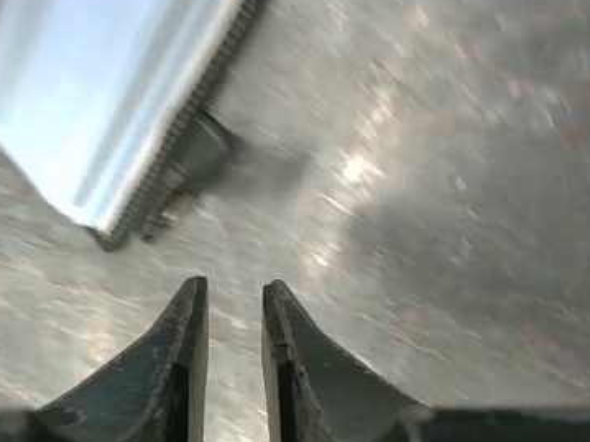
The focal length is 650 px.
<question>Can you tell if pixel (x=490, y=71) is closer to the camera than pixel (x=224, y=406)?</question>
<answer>Yep.</answer>
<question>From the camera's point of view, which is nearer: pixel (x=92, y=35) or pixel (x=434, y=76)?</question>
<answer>Pixel (x=434, y=76).</answer>
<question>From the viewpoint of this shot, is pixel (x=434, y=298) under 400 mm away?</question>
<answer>Yep.</answer>
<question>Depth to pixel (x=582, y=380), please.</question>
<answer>157 mm.</answer>
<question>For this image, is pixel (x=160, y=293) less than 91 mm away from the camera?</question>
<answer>Nope.</answer>
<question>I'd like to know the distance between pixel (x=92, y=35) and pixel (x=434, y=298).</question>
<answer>126 mm.</answer>
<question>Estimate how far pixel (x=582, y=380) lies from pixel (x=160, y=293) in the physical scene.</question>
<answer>128 mm.</answer>
